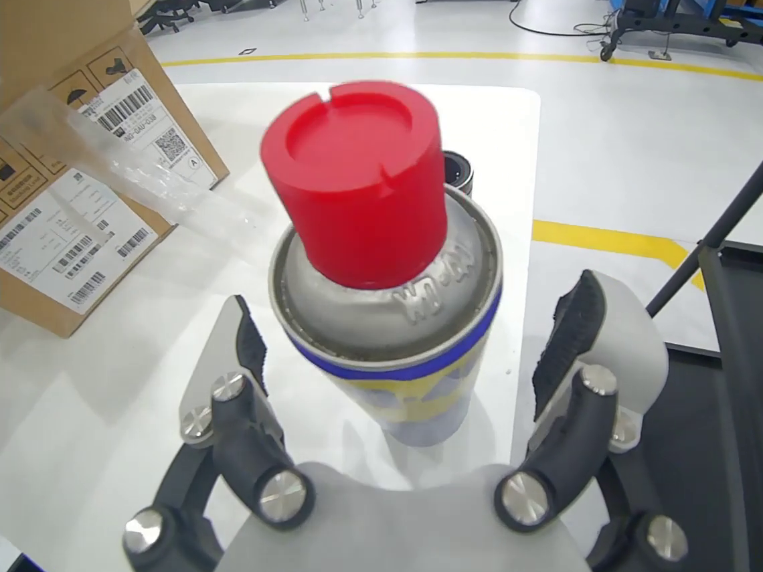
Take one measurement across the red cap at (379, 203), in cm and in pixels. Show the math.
Real size: about 4.1 cm
Opposite edges: (330, 97), (413, 277)
Size in pixels = sqrt((413 - 330)^2 + (277 - 97)^2) = 198 px
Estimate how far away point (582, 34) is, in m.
2.111
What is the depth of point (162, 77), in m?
0.278
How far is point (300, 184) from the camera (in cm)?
5.2
